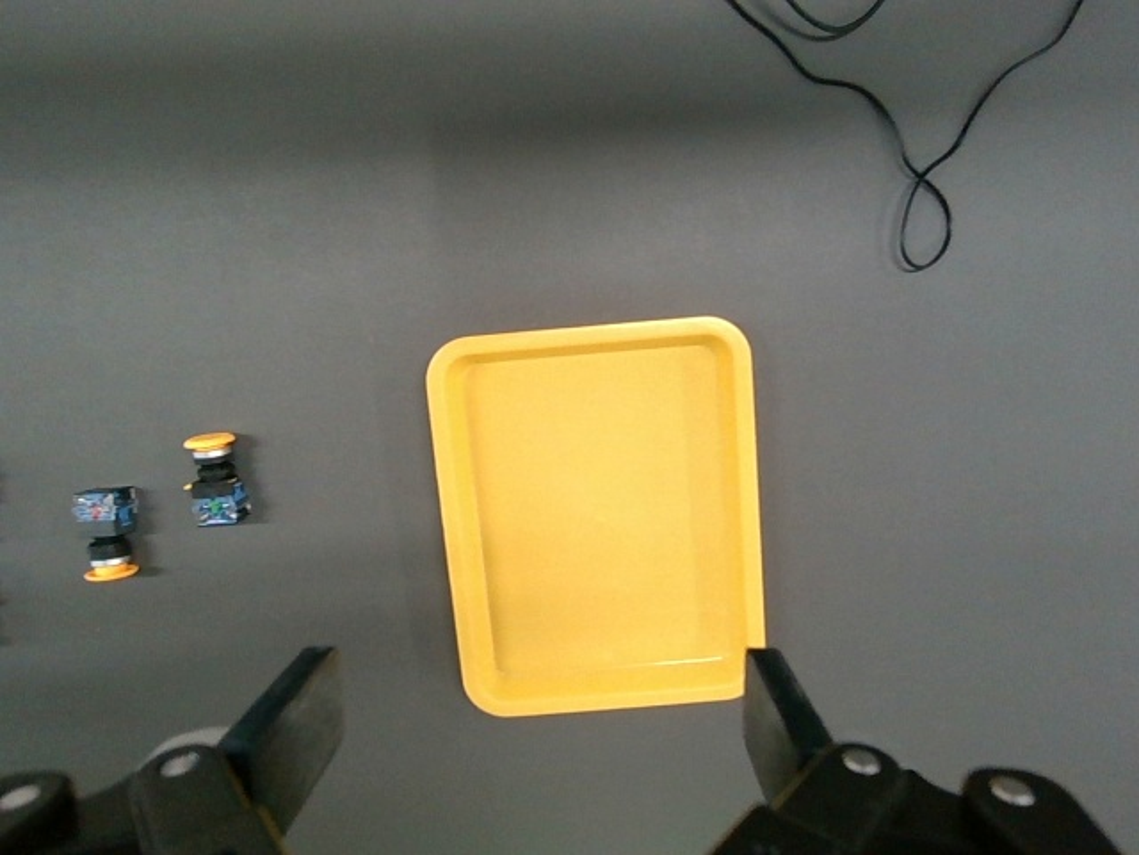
Width of the shallow yellow plastic tray please. Roughly is fine. Don't use digits. Ten inches
Looking at this photo, what's the depth of the shallow yellow plastic tray? Roughly is fine. Don't use digits. Twenty-four inches
